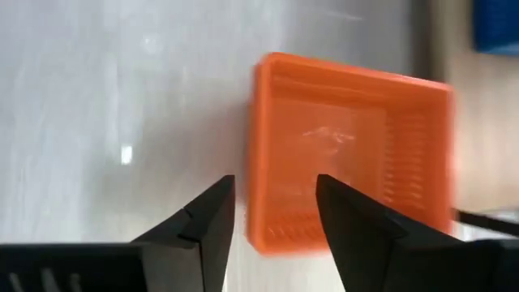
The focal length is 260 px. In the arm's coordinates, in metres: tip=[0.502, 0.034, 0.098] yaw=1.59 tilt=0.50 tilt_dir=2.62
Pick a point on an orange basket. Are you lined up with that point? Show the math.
Orange basket: at (352, 122)
Going straight down, the gripper lands at: (238, 179)
Error right in the picture ≈ 0.096 m
Error up in the picture ≈ 0.047 m
Picture right, in the arm's axes = (cos(yaw), sin(yaw)) = (cos(1.59), sin(1.59)) = (-0.019, 1.000)
Picture up, in the arm's axes = (-sin(yaw), cos(yaw)) = (-1.000, -0.019)
Move = error right * picture right + error up * picture up = 0.096 * (-0.019, 1.000) + 0.047 * (-1.000, -0.019) = (-0.049, 0.095) m
Target = tip + move = (0.502, 0.034) + (-0.049, 0.095) = (0.453, 0.129) m
Length of the move = sqrt((-0.049)^2 + 0.095^2) = 0.107 m
Lined up (within 0.02 m)? 0.107 >= 0.02, so no
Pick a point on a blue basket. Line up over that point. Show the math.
Blue basket: at (496, 12)
Going straight down, the gripper lands at: (238, 179)
Error right in the picture ≈ 0.199 m
Error up in the picture ≈ 0.133 m
Picture right, in the arm's axes = (cos(yaw), sin(yaw)) = (cos(1.59), sin(1.59)) = (-0.019, 1.000)
Picture up, in the arm's axes = (-sin(yaw), cos(yaw)) = (-1.000, -0.019)
Move = error right * picture right + error up * picture up = 0.199 * (-0.019, 1.000) + 0.133 * (-1.000, -0.019) = (-0.137, 0.196) m
Target = tip + move = (0.502, 0.034) + (-0.137, 0.196) = (0.365, 0.230) m
Length of the move = sqrt((-0.137)^2 + 0.196^2) = 0.239 m
Lined up to begin with (within 0.02 m)? 0.239 >= 0.02, so no
